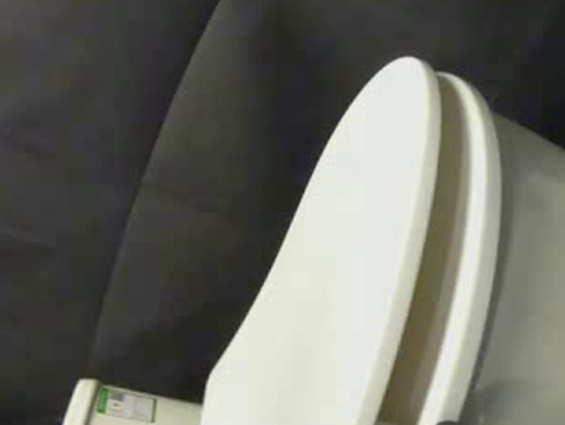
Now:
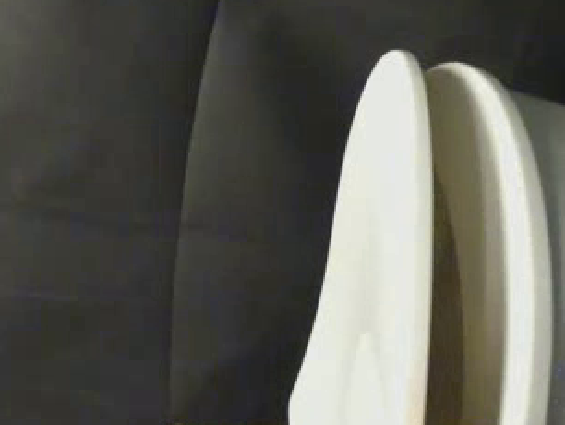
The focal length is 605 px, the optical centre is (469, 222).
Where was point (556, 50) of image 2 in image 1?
[544, 86]
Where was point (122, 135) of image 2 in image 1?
[107, 86]
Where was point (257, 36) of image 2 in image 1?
[261, 16]
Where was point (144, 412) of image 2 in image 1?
[61, 361]
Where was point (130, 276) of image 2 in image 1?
[78, 224]
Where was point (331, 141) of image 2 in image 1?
[311, 131]
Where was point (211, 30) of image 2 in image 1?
[219, 2]
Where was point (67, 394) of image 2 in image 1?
out of view
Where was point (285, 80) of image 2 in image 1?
[276, 64]
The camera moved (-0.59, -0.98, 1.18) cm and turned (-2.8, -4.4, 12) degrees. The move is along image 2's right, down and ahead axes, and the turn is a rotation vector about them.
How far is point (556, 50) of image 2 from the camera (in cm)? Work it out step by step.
Same point in image 1: (544, 86)
Lens distortion: too large to triangulate
Depth by eye ≈ 71.5 cm
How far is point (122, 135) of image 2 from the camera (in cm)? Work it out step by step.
Same point in image 1: (107, 86)
Lens distortion: too large to triangulate
Depth by eye ≈ 61.6 cm
